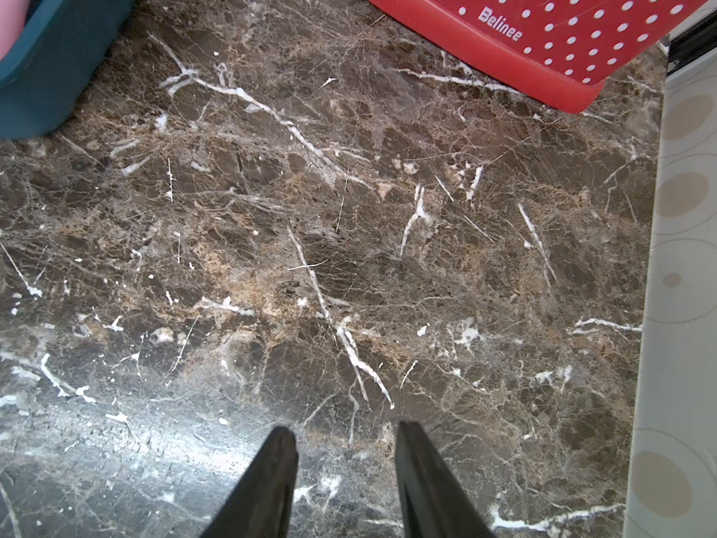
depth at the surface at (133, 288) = 22.6 centimetres
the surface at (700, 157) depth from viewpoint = 41.0 centimetres
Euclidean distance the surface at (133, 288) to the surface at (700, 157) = 66.4 centimetres
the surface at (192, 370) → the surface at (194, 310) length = 4.3 centimetres
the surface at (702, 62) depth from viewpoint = 44.2 centimetres
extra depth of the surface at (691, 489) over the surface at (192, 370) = 9.8 centimetres
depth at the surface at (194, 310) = 23.5 centimetres
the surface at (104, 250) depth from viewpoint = 22.4 centimetres
